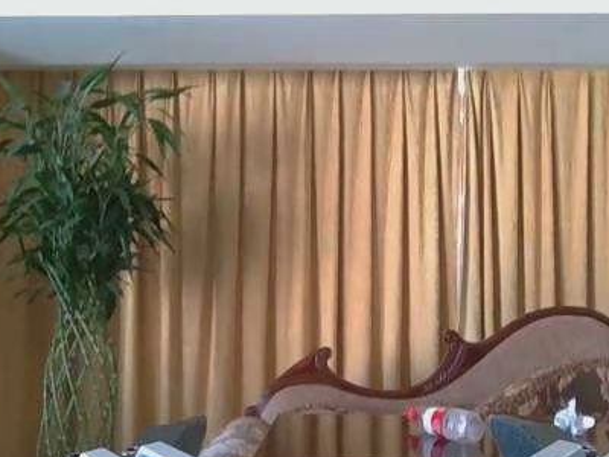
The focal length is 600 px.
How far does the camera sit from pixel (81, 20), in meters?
In camera coordinates, pixel (81, 20) has a depth of 2.619 meters.
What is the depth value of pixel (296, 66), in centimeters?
Looking through the camera, pixel (296, 66) is about 328.3 centimeters away.
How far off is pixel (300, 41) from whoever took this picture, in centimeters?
Pixel (300, 41) lies at roughly 282.9 centimeters from the camera.
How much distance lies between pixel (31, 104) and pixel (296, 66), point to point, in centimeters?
The distance separating pixel (31, 104) and pixel (296, 66) is roughly 140.3 centimeters.
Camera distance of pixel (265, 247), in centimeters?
Measured from the camera, pixel (265, 247) is 322.8 centimeters away.
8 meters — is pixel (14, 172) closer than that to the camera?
yes
